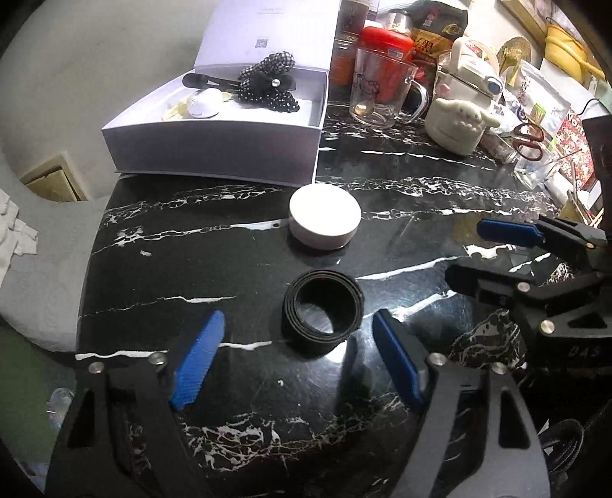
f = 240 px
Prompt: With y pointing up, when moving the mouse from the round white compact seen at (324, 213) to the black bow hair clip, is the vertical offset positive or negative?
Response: positive

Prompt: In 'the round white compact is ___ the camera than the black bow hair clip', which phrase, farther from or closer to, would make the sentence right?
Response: closer to

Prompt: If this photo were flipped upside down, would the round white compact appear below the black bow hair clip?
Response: no

